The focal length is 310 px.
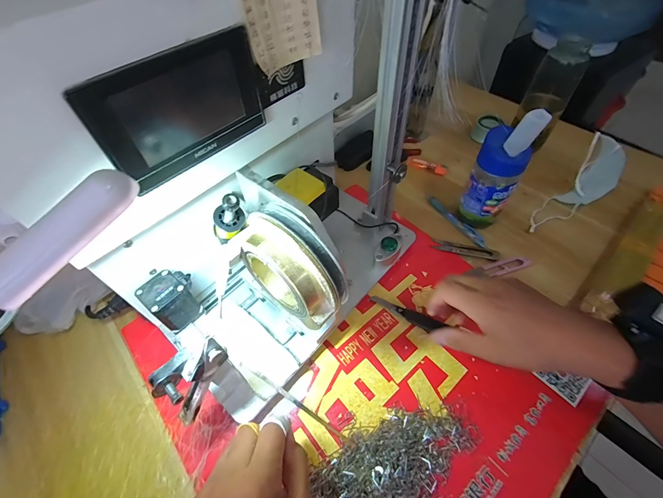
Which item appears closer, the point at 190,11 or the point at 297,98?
the point at 190,11

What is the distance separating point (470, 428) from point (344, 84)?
0.42m

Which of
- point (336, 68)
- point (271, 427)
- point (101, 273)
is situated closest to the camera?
point (271, 427)

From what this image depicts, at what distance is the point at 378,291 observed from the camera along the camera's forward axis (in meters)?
0.45

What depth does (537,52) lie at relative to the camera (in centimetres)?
73.9

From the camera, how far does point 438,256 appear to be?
0.48m

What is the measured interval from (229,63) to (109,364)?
15.50 inches

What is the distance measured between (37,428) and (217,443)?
8.50 inches

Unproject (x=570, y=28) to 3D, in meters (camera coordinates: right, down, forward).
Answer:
(0.546, -0.502, 0.708)

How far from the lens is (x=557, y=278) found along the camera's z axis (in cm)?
44.7

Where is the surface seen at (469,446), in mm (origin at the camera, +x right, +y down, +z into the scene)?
(147, 211, 331)

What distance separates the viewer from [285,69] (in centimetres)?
29.7

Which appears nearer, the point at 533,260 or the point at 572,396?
the point at 572,396

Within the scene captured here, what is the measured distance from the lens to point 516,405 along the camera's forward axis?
35.5cm

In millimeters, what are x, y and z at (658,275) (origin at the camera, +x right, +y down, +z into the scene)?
(467, 38, 443)

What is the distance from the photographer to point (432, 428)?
1.121 feet

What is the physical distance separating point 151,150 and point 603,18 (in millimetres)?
938

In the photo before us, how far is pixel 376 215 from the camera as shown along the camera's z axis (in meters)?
0.45

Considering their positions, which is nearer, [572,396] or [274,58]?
[274,58]

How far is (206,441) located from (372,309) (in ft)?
0.82

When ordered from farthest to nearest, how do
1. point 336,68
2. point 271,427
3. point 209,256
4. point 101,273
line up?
point 209,256 > point 336,68 > point 101,273 > point 271,427

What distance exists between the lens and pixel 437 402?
36.0cm

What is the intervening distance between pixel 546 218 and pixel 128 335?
0.67 meters
